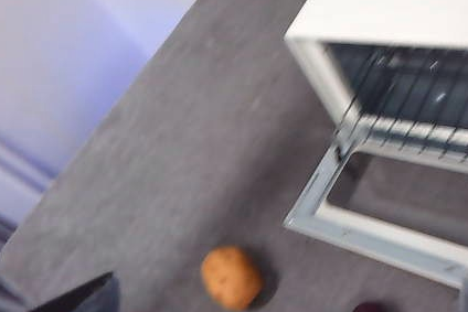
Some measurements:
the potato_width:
3 inches
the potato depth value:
23 inches
